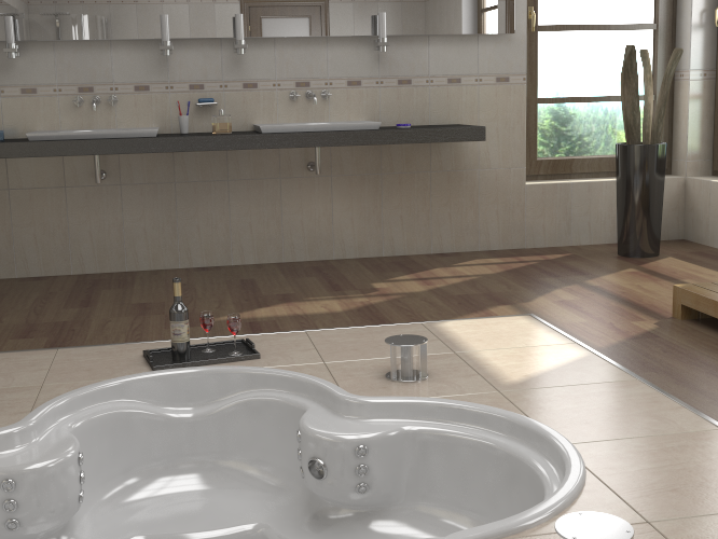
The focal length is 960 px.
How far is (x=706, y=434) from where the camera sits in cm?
271

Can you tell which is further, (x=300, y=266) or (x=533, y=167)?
(x=533, y=167)

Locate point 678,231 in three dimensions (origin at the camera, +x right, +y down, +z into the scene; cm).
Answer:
(205, -25, 614)

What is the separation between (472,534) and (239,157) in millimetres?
3751

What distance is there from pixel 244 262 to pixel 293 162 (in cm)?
66

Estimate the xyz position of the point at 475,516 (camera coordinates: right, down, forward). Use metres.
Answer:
(0.36, 0.75, 2.91)

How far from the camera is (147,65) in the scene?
5.33 metres

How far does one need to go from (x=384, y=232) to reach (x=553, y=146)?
1.26 m

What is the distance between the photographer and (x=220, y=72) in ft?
17.8

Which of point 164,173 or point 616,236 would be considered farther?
point 616,236

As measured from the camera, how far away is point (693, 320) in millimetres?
4022

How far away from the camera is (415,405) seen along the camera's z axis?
3.01 meters

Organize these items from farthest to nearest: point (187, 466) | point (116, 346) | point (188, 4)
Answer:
point (188, 4) > point (116, 346) > point (187, 466)

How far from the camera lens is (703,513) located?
221 cm

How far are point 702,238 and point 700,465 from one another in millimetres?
3731

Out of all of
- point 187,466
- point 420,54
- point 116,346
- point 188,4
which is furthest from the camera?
point 420,54

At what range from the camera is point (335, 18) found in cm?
541

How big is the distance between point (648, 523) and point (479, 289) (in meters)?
2.63

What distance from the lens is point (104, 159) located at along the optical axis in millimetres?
5367

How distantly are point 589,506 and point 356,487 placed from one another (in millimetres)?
872

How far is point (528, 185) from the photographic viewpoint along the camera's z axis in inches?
232

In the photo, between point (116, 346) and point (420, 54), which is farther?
point (420, 54)

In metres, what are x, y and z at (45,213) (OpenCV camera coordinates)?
(-1.76, -0.31, 5.36)
